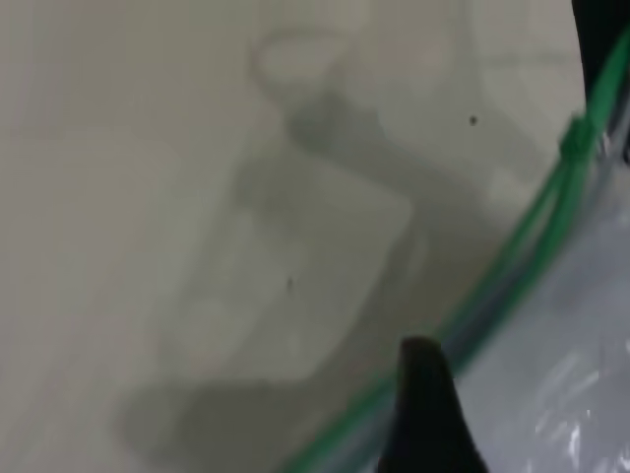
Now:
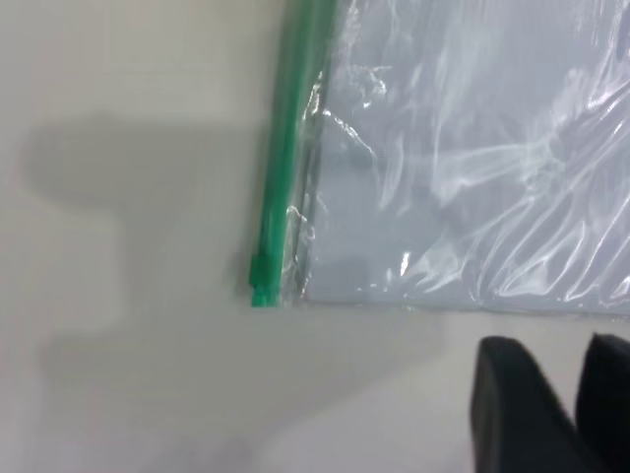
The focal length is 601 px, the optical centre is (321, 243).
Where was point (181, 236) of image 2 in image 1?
out of view
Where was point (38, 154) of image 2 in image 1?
out of view
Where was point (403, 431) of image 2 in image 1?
out of view
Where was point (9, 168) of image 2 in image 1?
out of view
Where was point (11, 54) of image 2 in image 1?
[66, 425]
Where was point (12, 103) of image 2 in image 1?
[71, 459]
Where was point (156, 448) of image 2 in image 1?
out of view
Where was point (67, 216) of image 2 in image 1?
out of view
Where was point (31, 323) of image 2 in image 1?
out of view
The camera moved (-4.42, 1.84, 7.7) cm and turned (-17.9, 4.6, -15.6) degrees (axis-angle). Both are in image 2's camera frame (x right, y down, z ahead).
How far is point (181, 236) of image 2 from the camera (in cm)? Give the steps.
Same point in image 1: out of view, so can't triangulate
Estimated depth ≈ 20.2 cm
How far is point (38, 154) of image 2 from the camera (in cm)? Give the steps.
Same point in image 1: out of view, so can't triangulate
Estimated depth ≈ 18.8 cm
